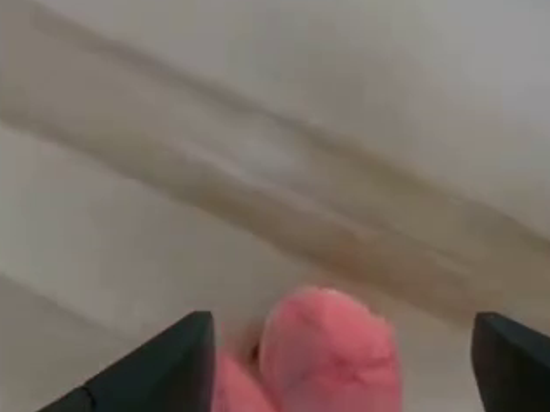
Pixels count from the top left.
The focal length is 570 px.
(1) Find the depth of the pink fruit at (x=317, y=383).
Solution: 10.7cm.
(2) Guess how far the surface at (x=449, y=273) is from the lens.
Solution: 11.3cm.
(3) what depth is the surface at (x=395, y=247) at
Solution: 11.4cm.
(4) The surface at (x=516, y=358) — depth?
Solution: 9.4cm.
